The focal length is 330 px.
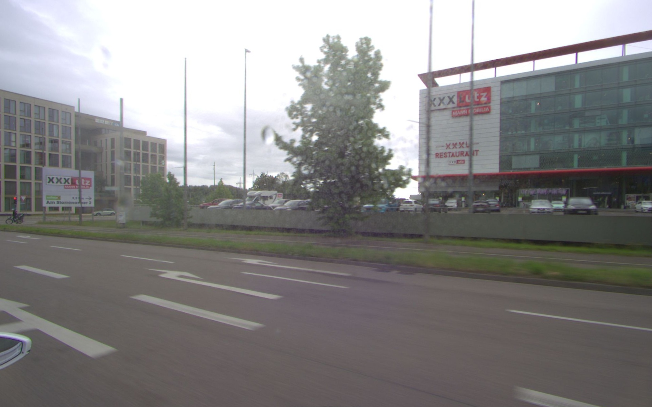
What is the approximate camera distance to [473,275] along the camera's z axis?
8143 millimetres

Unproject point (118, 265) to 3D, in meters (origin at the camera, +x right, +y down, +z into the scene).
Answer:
(-5.86, 1.51, 9.37)

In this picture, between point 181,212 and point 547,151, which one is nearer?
point 181,212

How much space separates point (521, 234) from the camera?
17.4m

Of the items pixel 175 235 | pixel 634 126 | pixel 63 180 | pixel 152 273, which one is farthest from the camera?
pixel 634 126

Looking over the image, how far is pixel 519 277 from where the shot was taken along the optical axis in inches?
304

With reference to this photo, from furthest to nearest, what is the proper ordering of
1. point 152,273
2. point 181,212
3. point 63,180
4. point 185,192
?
1. point 63,180
2. point 181,212
3. point 185,192
4. point 152,273

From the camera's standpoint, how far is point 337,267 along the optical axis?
9466 millimetres

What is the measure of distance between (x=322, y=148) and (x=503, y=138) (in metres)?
59.5

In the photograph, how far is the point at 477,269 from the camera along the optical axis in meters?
8.31

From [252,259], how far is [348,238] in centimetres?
607

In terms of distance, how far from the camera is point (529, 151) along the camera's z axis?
62.2 metres

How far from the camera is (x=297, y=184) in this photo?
16.8 metres

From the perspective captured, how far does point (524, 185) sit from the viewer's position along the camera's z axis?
62550 mm

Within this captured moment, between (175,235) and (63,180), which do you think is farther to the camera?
(63,180)

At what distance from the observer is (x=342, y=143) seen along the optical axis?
1580 cm

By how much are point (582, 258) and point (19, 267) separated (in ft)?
52.3

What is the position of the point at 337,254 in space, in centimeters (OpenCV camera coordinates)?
(36, 138, 1065)

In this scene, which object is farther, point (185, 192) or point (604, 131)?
point (604, 131)

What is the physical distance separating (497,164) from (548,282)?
64788 millimetres

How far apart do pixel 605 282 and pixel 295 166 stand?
1163 centimetres

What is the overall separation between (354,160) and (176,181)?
1583 cm

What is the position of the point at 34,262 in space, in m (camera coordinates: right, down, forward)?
(-8.46, 1.47, 9.67)
